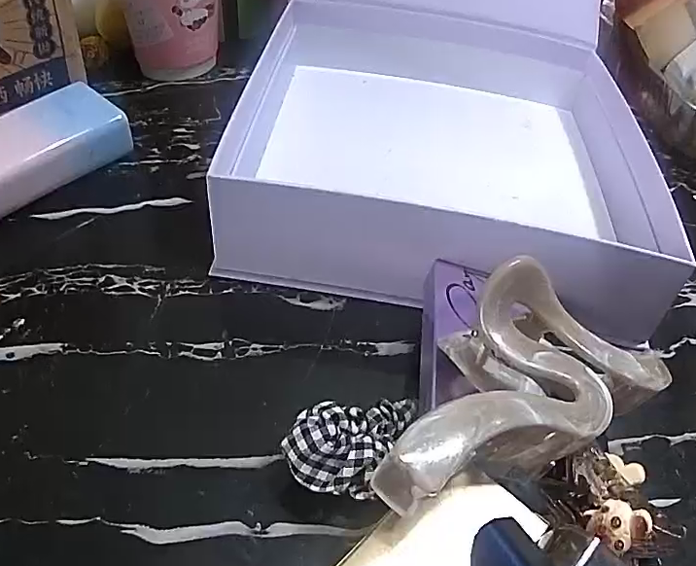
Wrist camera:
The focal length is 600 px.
Prompt: depth of the purple card box near [450, 309]
A: 0.109 metres
B: 0.238 metres
Response: B: 0.238 metres

Prompt: Please tell me the depth of the black marble table near [76, 387] as seen from the camera.
A: 0.143 metres
B: 0.231 metres
Response: B: 0.231 metres

Prompt: Would you say the white-blue power bank near [27, 154] or the open lilac gift box near [435, 241] is farther from the camera?
A: the open lilac gift box
B: the white-blue power bank
Response: B: the white-blue power bank

Prompt: Is the point at [577, 453] in excess of 0.34 metres from the lens?
A: No
B: Yes
Response: A: No

Prompt: Which is closer to the camera if you compare the point at [424, 122] and the checked scrunchie near [338, 441]?
A: the point at [424, 122]
B: the checked scrunchie near [338, 441]
Response: B: the checked scrunchie near [338, 441]

Prompt: Need the closer of the point at [613, 45] and the point at [211, 284] to the camera.
A: the point at [613, 45]
B: the point at [211, 284]
Response: B: the point at [211, 284]

